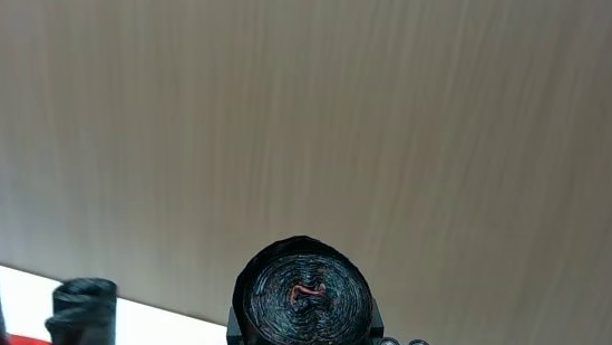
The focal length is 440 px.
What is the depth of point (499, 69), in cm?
36.7
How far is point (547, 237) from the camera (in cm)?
40.6
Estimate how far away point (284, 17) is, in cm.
39.7
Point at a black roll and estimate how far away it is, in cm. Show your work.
Pixel: (301, 296)
Endpoints: (241, 329), (371, 314)
Size in pixels = √((371 - 241)² + (329 - 314)²) = 131 px
Real size ≈ 3.9 cm
Distance from the camera = focal length · real size / size in pixels = 440 · 3.9 / 131 = 13.1 cm
